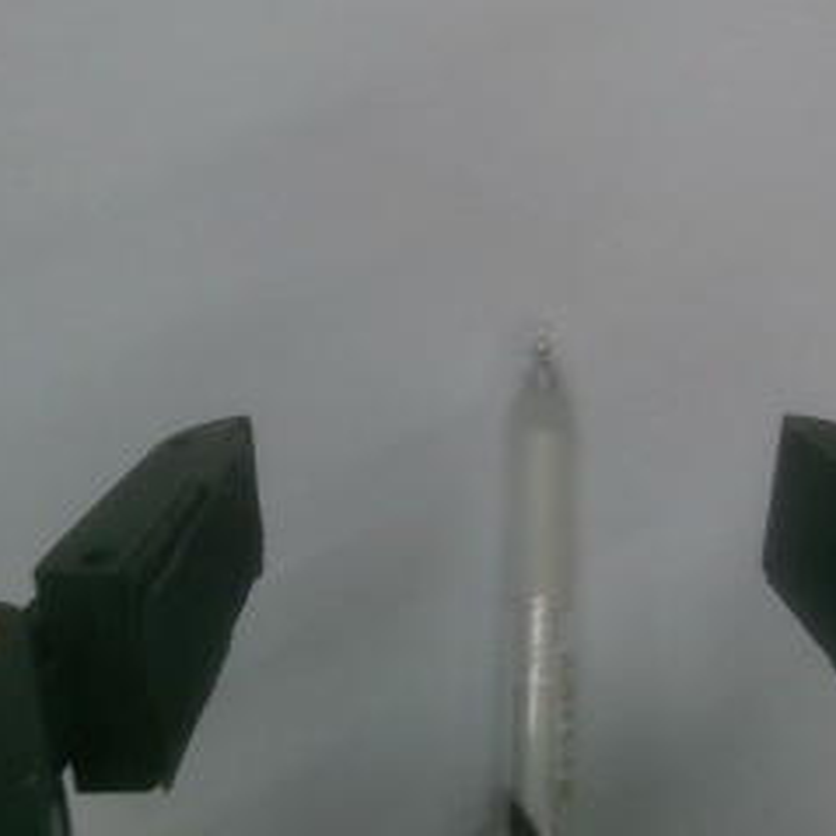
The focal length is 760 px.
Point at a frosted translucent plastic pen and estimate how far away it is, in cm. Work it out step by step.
Location: (540, 431)
Opposite edges: (512, 584), (571, 584)
Span in pixels = 571 - 512 = 59 px
Real span ≈ 1.1 cm
Depth = focal length × real span / span in pixels = 760 × 1.1 / 59 = 14.2 cm
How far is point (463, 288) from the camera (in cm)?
15.8
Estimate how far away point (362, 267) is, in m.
0.159
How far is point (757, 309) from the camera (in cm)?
15.8
